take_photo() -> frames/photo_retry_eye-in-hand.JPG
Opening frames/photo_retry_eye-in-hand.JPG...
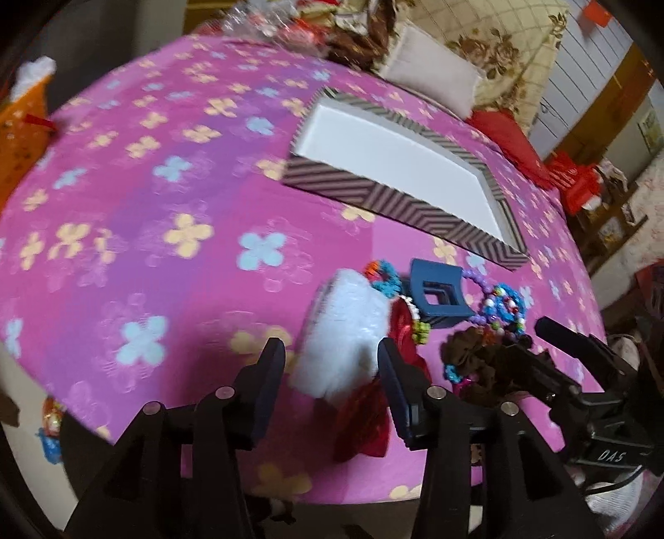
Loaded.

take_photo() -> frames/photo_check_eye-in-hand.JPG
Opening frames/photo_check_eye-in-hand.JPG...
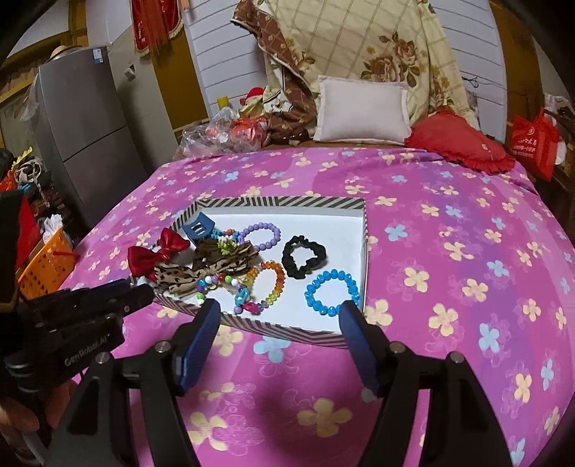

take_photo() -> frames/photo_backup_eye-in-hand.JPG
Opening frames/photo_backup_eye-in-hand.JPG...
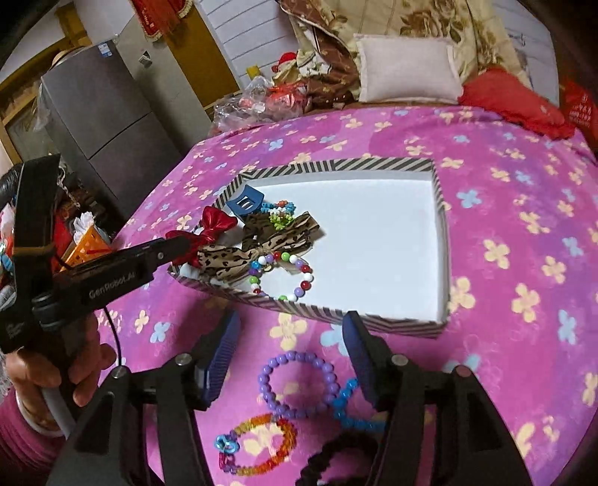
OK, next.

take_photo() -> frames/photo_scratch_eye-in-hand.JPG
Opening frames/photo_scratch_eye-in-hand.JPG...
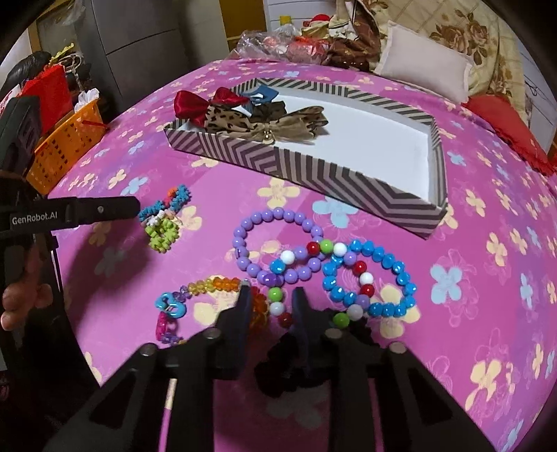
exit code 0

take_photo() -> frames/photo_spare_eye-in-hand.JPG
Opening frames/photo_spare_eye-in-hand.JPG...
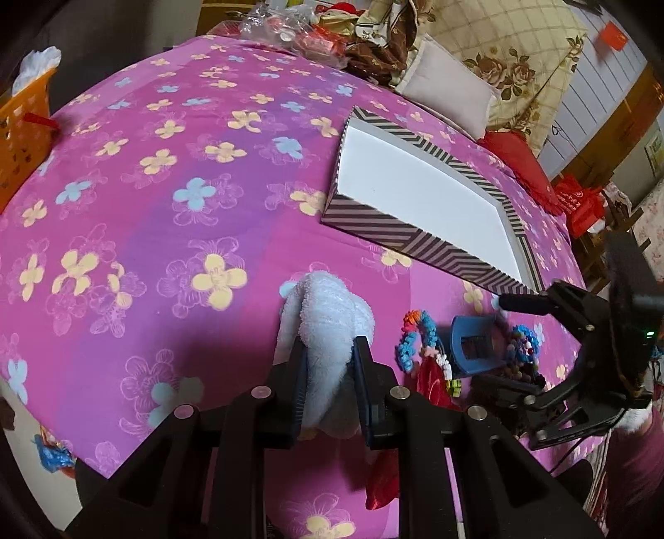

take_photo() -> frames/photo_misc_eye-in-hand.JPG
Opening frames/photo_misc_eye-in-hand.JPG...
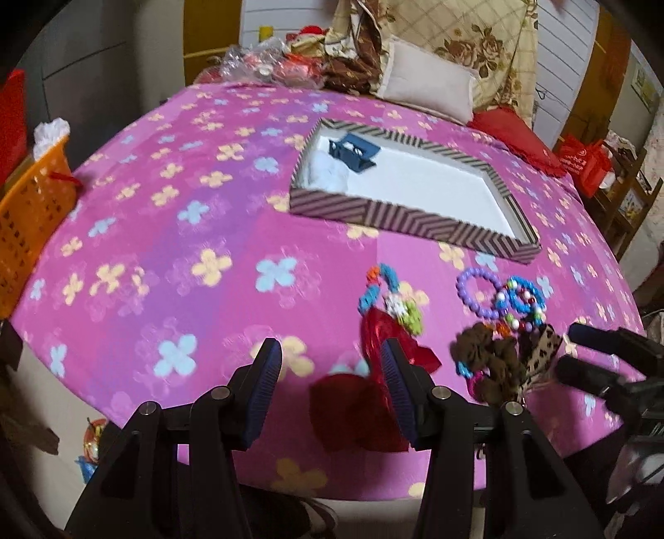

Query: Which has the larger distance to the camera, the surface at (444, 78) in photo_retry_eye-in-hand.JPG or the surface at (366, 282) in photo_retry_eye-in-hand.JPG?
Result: surface at (444, 78) in photo_retry_eye-in-hand.JPG
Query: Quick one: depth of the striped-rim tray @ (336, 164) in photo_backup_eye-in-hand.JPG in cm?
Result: 31.7
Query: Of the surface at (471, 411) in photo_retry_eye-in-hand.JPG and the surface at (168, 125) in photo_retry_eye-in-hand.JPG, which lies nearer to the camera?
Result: surface at (471, 411) in photo_retry_eye-in-hand.JPG
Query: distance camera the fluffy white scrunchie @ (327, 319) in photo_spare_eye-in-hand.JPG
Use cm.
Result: 11.4
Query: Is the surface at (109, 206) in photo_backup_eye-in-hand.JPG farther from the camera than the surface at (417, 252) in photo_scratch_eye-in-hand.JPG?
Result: Yes
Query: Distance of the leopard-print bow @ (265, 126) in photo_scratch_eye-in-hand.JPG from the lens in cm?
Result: 23.1
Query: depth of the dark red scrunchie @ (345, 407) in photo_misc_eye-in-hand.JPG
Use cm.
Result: 13.2
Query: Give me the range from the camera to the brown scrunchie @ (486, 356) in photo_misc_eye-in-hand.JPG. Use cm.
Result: 17.2
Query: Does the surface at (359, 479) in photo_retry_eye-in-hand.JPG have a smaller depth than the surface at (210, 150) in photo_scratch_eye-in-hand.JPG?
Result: Yes
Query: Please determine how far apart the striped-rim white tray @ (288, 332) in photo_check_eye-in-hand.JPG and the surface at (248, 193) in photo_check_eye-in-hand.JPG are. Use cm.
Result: 34.3
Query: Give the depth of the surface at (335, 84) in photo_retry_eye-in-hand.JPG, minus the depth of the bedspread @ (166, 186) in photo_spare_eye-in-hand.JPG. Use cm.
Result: 25.3
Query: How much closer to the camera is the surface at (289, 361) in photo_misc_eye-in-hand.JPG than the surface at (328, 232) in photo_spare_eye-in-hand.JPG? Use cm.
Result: 4.3
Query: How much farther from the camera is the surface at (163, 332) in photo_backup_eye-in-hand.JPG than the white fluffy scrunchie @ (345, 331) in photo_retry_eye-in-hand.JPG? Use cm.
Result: 12.7
